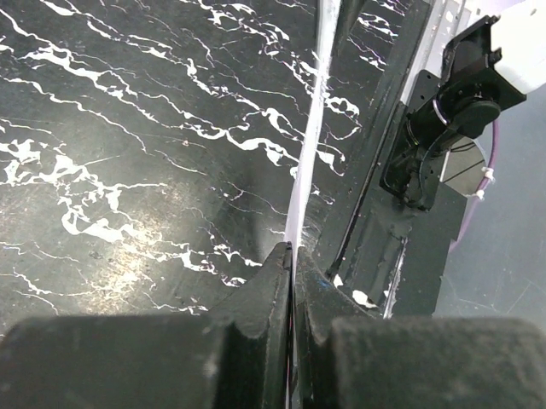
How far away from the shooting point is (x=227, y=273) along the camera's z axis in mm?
345

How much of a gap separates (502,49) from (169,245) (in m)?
0.343

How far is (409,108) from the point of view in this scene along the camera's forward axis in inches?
18.42

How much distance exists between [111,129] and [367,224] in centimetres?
27.7

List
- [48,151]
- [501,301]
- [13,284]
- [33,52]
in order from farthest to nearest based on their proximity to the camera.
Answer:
[501,301] > [33,52] > [48,151] > [13,284]

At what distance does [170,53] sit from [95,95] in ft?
0.302

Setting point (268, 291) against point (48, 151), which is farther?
point (48, 151)

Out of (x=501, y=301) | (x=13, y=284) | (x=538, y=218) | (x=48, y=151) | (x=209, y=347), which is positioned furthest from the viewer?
(x=538, y=218)

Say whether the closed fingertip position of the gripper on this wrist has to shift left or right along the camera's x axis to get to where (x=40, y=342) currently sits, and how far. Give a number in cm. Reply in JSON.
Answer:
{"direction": "left", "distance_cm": 2.8}

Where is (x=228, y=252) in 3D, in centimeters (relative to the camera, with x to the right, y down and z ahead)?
(-4.1, 4.5, 35.1)

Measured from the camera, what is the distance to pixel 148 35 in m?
0.405

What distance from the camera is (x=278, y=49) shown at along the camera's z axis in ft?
1.467

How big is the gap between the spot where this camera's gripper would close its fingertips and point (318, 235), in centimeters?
23.8

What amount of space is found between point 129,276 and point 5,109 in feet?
0.614

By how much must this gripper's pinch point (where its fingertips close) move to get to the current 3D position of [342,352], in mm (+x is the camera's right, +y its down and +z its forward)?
(-1, -6, -116)

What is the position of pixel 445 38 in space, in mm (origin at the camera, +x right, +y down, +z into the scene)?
(262, -252, 541)

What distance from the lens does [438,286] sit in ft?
1.303

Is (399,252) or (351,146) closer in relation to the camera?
(399,252)

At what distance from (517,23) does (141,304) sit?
40.4cm

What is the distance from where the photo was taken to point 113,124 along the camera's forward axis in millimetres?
362

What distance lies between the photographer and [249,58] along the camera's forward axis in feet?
1.414

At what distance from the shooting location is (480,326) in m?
0.032

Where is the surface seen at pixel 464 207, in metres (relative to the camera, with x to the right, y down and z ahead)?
(0.240, 0.004, 0.444)

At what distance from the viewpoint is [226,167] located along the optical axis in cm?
37.9

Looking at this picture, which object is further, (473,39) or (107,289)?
(473,39)

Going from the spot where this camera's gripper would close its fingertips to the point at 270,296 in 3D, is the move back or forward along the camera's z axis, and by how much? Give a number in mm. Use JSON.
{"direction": "back", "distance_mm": 59}
